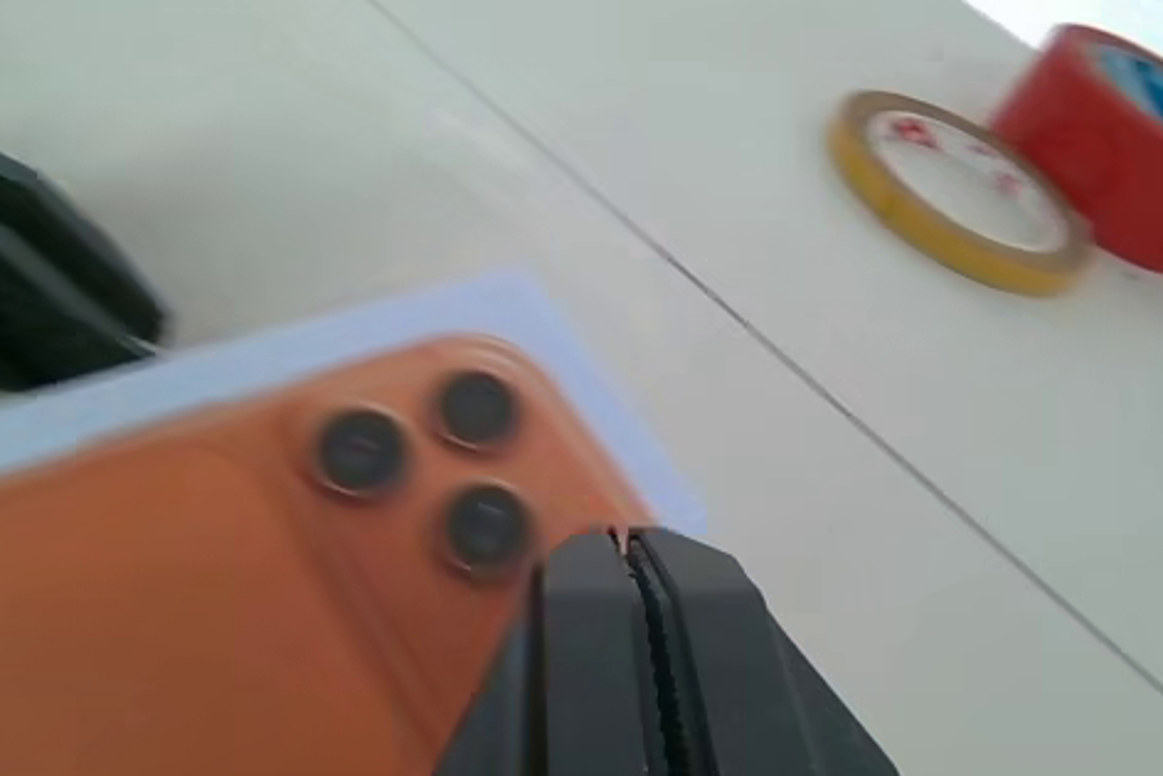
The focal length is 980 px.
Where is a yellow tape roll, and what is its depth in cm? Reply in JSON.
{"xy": [875, 126], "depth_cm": 39.7}
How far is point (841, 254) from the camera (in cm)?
32.6
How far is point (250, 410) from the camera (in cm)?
13.0
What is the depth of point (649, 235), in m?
0.294
